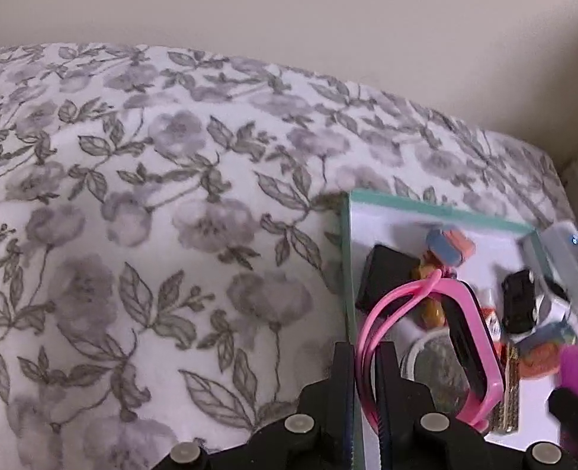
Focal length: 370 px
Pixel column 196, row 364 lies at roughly 246 mm from the camera.
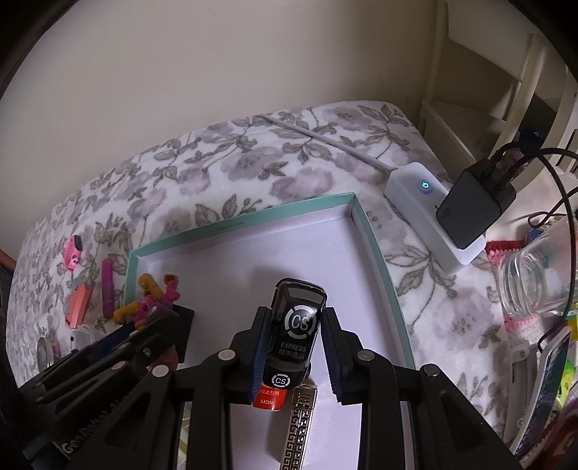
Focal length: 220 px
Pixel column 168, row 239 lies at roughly 190 mm from the camera.
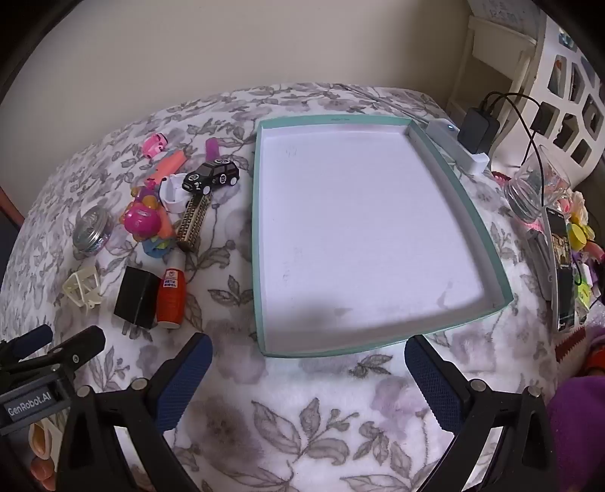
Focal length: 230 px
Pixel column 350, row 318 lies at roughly 185 mm from the camera.
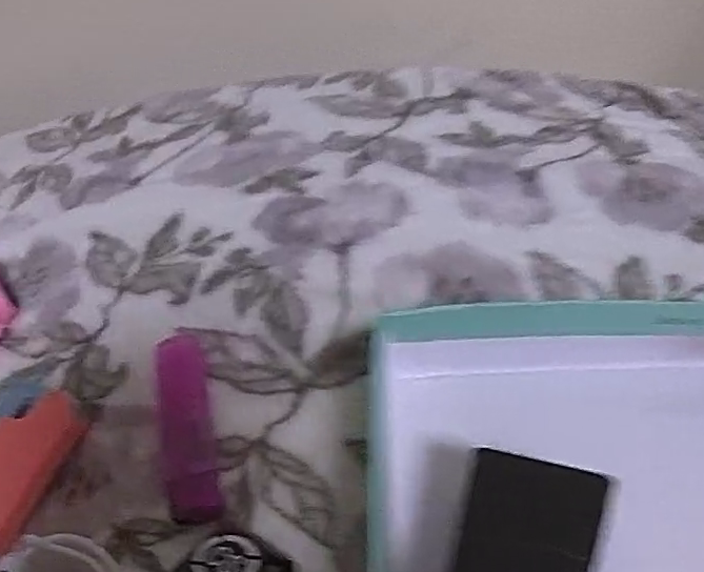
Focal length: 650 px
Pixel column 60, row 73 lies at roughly 440 mm from the camera.
